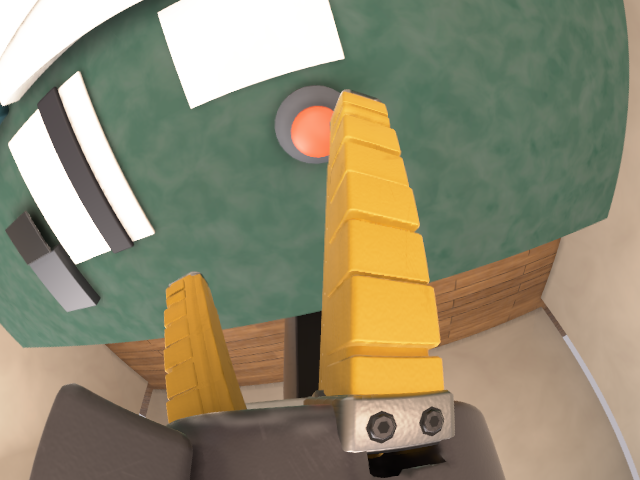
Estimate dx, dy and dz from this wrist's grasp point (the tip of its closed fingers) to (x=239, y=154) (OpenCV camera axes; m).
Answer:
(-0.090, -0.107, 0.171)

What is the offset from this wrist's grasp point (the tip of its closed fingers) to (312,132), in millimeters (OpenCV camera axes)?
(-1, -109, 113)

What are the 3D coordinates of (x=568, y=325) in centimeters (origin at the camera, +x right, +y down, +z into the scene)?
(180.4, 62.1, 139.6)

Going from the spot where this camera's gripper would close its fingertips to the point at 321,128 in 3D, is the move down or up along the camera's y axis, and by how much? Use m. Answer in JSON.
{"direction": "up", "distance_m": 0.112}

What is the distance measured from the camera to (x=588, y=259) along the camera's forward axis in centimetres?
115.6

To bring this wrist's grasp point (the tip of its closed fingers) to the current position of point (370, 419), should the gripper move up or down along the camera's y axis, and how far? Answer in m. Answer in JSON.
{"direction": "down", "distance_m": 0.019}

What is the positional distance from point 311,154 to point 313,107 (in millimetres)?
47

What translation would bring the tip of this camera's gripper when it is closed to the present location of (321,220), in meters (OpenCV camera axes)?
(0.008, -0.032, 0.230)

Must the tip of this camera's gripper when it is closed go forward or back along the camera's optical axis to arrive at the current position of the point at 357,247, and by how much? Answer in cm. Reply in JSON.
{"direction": "back", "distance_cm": 9.1}

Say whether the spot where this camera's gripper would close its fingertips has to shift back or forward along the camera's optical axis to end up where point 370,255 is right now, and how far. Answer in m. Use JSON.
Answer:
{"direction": "back", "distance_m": 0.091}

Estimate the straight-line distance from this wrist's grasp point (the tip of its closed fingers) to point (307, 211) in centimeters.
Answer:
22.5

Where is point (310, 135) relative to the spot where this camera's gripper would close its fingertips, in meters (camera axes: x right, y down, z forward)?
(-0.003, -0.106, 0.115)

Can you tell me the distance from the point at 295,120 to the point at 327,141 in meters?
0.04

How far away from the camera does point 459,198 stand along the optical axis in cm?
36.4

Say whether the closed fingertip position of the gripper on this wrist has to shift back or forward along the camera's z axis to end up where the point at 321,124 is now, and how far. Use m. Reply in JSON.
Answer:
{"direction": "forward", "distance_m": 0.109}

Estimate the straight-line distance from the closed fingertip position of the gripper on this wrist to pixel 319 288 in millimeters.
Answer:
309

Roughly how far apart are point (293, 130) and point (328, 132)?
34 millimetres

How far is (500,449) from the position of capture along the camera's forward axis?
3.745ft

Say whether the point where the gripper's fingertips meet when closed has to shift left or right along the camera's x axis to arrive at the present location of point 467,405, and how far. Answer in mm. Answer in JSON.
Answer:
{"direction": "right", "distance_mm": 35}

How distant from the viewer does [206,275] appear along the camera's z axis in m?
0.41
